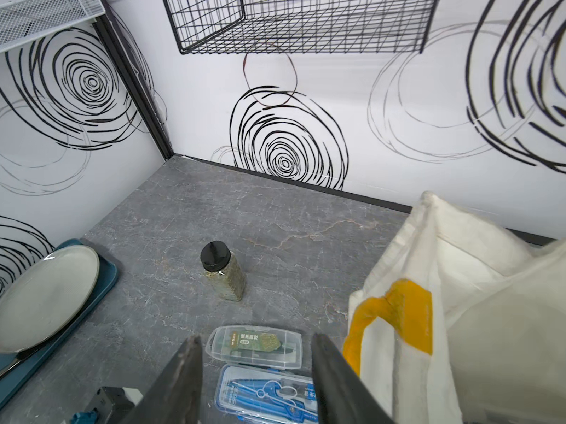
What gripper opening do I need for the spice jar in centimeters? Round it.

5 cm.

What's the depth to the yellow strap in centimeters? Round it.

15 cm.

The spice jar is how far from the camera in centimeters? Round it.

34 cm.

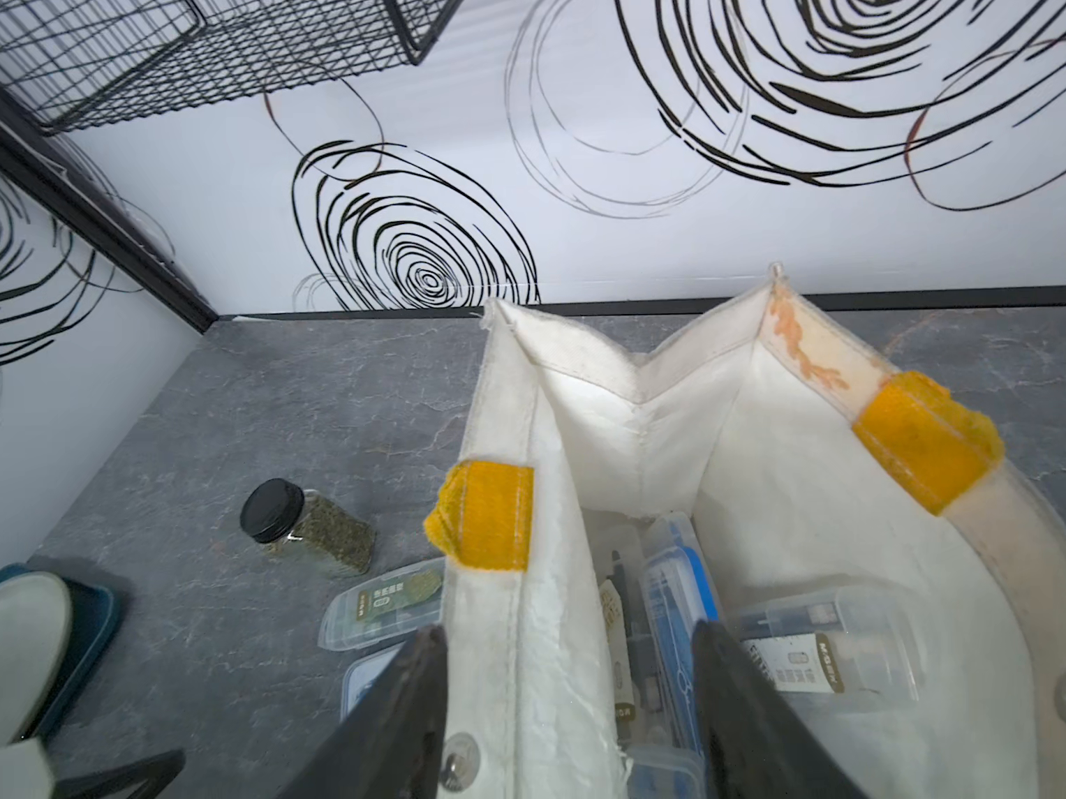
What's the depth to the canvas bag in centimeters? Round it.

27 cm.

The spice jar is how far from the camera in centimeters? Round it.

34 cm.

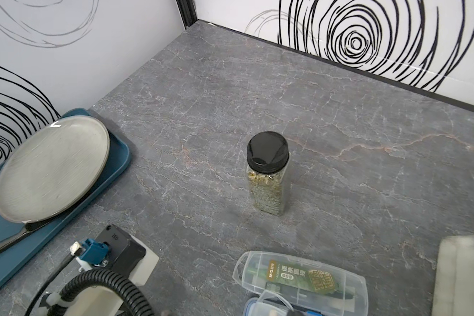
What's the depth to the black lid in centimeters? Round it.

24 cm.

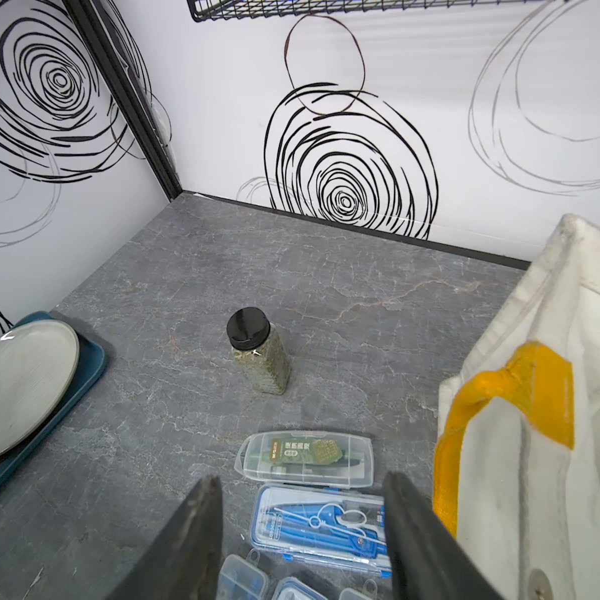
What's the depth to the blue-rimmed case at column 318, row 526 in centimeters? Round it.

30 cm.

